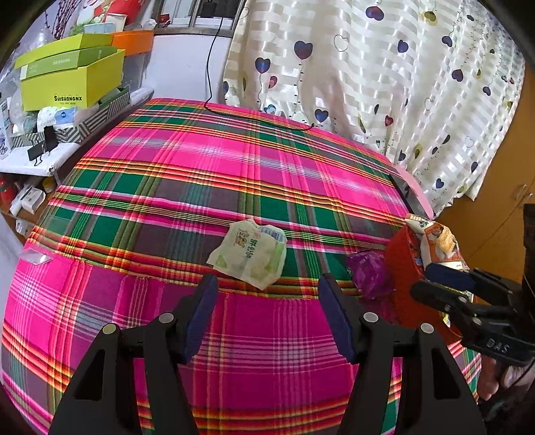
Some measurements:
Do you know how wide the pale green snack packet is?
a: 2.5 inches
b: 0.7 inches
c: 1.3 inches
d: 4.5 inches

a

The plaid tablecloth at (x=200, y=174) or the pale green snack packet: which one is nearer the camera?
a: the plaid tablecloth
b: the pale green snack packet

b

